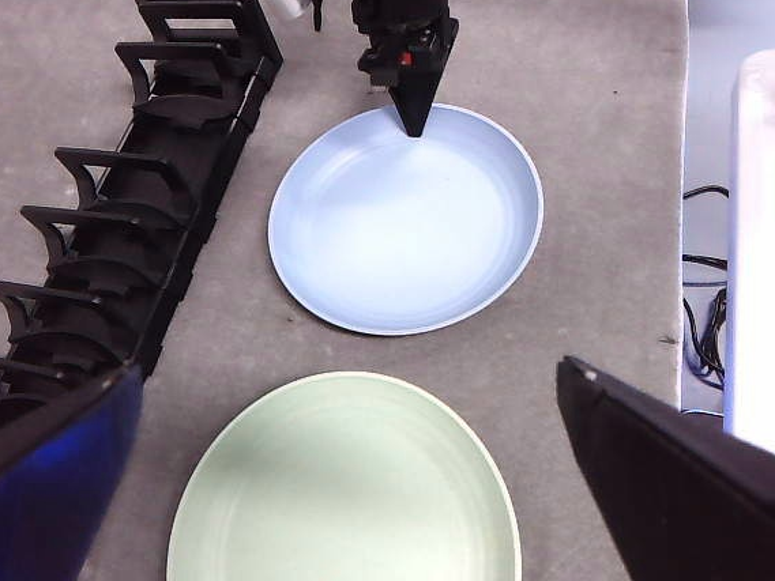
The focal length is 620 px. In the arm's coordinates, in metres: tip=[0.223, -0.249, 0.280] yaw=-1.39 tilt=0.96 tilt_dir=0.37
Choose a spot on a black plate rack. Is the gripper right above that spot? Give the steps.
Black plate rack: pixel (136, 199)
Going straight down, the gripper lands at: (480, 550)
Error right in the image ≈ -0.244 m
Error up in the image ≈ 0.270 m
Image right, in the arm's axes = (cos(yaw), sin(yaw)) = (cos(-1.39), sin(-1.39)) = (0.180, -0.984)
Image up, in the arm's axes = (-sin(yaw), cos(yaw)) = (0.984, 0.180)
Move = error right × image right + error up × image up = -0.244 × (0.180, -0.984) + 0.270 × (0.984, 0.180) = (0.222, 0.289) m
Target = tip + move = (0.223, -0.249) + (0.222, 0.289) = (0.445, 0.040) m
Distance to move = √(0.222² + 0.289²) = 0.364 m
Lined up (within 0.02 m)? 0.364 ≥ 0.02, so no
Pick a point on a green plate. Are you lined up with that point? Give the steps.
Green plate: pixel (341, 487)
Going straight down, the gripper lands at: (480, 550)
Error right in the image ≈ -0.080 m
Error up in the image ≈ 0.037 m
Image right, in the arm's axes = (cos(yaw), sin(yaw)) = (cos(-1.39), sin(-1.39)) = (0.180, -0.984)
Image up, in the arm's axes = (-sin(yaw), cos(yaw)) = (0.984, 0.180)
Move = error right × image right + error up × image up = -0.080 × (0.180, -0.984) + 0.037 × (0.984, 0.180) = (0.022, 0.085) m
Target = tip + move = (0.223, -0.249) + (0.022, 0.085) = (0.245, -0.164) m
Distance to move = √(0.022² + 0.085²) = 0.088 m
Lined up (within 0.02 m)? 0.088 ≥ 0.02, so no
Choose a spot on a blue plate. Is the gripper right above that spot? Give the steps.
Blue plate: pixel (402, 219)
Going straight down, the gripper lands at: (480, 550)
Error right in the image ≈ -0.029 m
Error up in the image ≈ 0.226 m
Image right, in the arm's axes = (cos(yaw), sin(yaw)) = (cos(-1.39), sin(-1.39)) = (0.180, -0.984)
Image up, in the arm's axes = (-sin(yaw), cos(yaw)) = (0.984, 0.180)
Move = error right × image right + error up × image up = -0.029 × (0.180, -0.984) + 0.226 × (0.984, 0.180) = (0.217, 0.069) m
Target = tip + move = (0.223, -0.249) + (0.217, 0.069) = (0.440, -0.180) m
Distance to move = √(0.217² + 0.069²) = 0.228 m
Lined up (within 0.02 m)? 0.228 ≥ 0.02, so no
